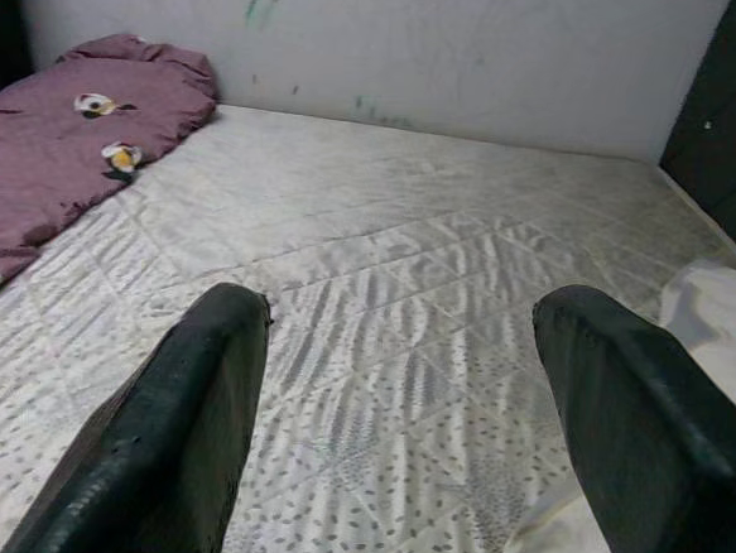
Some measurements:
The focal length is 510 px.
Q: what's the real distance the spot at (37, 293) to the spot at (508, 501)
I need it in centimeters. Tell me briefly.
A: Approximately 63.5 cm.
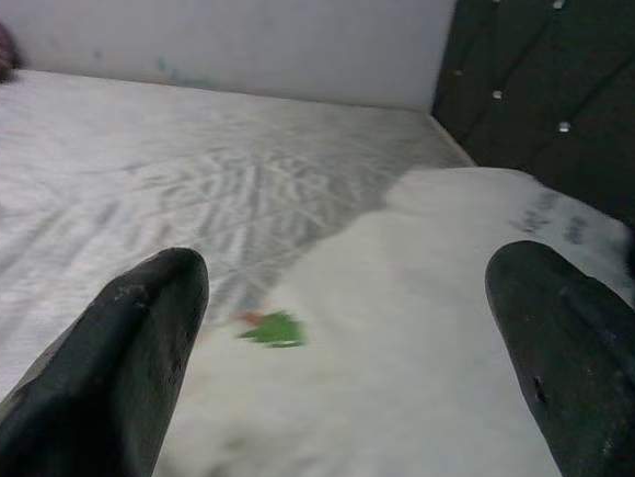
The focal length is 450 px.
Q: what's the real distance the spot at (537, 352) to the spot at (165, 253)
I need it in centimeters. Tell me briefly.
A: Approximately 7.5 cm.
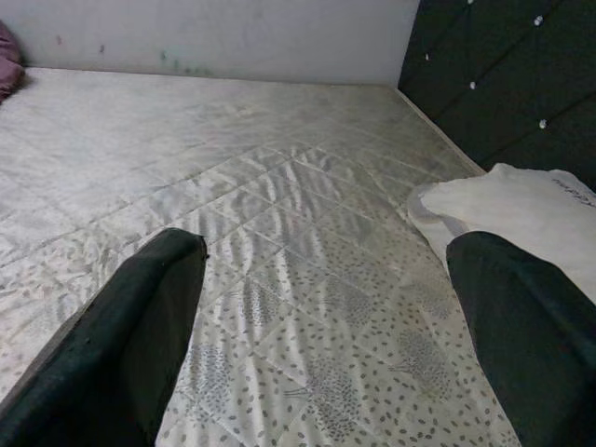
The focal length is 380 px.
Q: what's the real distance the spot at (481, 148) to the spot at (111, 220)
I need it in centimeters. Tell me briefly.
A: Approximately 85.9 cm.
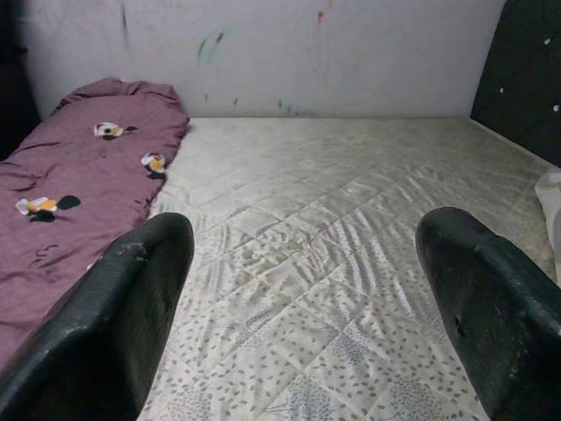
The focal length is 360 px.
Q: what's the real distance the spot at (293, 33) to the spot at (430, 368)
I need it in centimeters. Tell me briefly.
A: Approximately 120.0 cm.
